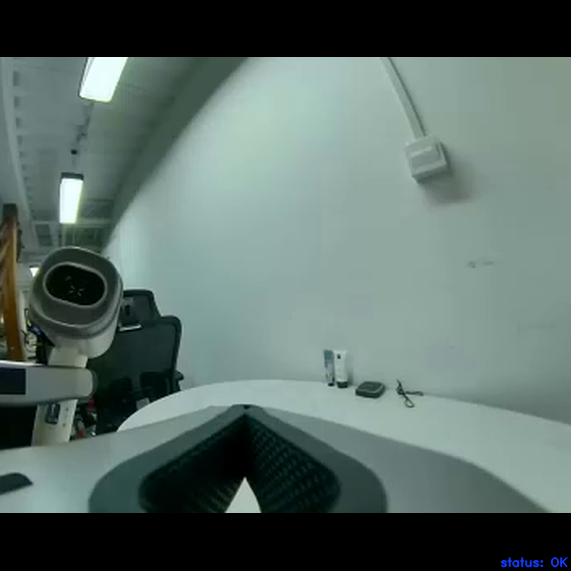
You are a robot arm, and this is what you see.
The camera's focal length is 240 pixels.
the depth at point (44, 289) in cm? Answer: 12.2
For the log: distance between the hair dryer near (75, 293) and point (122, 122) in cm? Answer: 237.3
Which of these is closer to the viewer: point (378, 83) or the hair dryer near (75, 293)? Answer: hair dryer near (75, 293)
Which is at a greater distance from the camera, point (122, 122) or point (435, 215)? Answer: point (122, 122)
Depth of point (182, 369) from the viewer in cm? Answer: 152.0
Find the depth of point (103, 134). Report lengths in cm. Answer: 165.1
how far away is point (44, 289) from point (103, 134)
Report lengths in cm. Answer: 253.0
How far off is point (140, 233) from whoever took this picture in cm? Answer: 202.9
